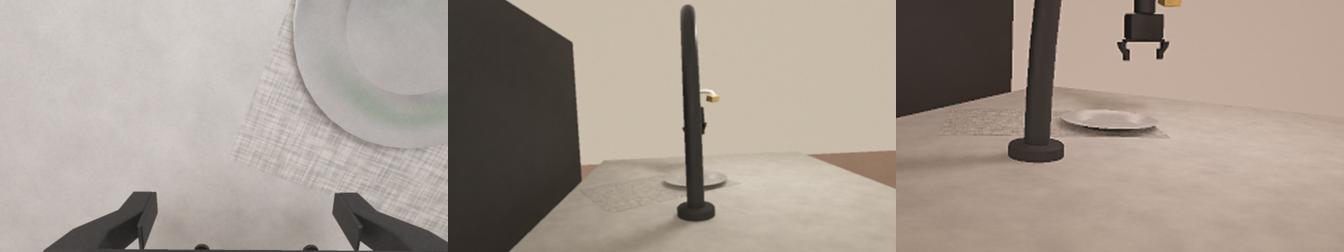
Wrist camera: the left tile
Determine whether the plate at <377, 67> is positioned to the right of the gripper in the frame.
yes
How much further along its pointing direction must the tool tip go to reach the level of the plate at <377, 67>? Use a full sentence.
For the fingertips to be even with the plate at <377, 67>, the arm must advance 125 millimeters.
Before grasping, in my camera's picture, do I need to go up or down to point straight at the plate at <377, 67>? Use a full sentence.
In this camera frame, the fingers aim at the plate at <377, 67> once they move up.
